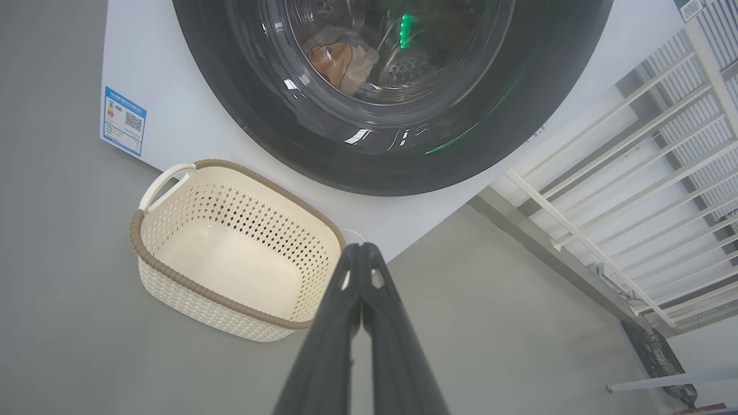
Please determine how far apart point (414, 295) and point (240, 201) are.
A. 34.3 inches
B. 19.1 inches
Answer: B
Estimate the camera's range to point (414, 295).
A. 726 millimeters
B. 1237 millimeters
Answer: A
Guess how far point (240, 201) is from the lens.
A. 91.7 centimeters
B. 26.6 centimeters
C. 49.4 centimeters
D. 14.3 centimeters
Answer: C
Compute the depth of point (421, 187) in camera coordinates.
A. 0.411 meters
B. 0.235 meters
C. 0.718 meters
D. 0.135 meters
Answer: A
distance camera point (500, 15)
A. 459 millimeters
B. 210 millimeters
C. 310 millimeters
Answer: C
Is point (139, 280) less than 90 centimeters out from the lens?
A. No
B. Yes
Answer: B
